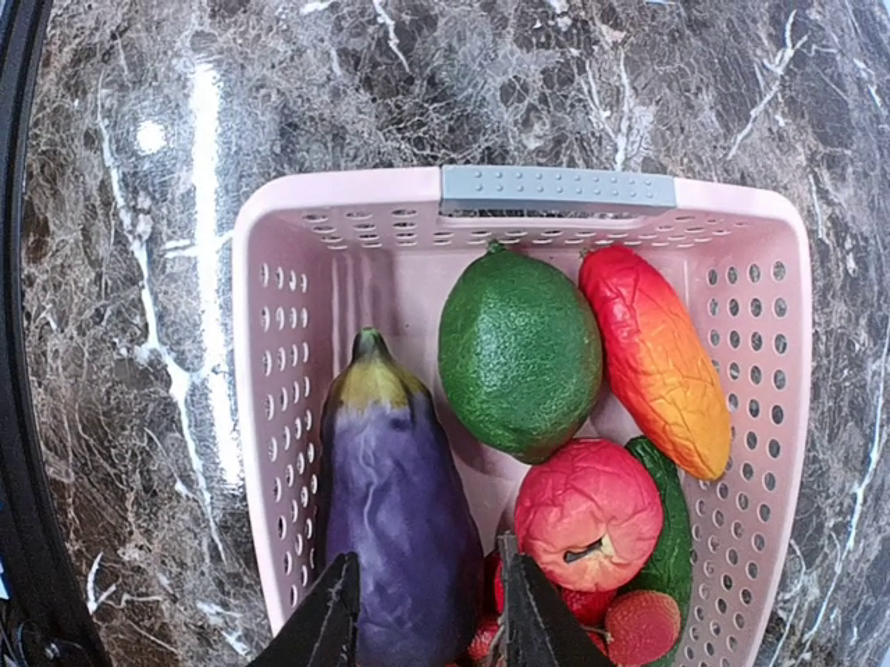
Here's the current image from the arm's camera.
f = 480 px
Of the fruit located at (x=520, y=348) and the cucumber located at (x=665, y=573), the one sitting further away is the cucumber.
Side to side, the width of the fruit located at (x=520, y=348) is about 6.7 cm.
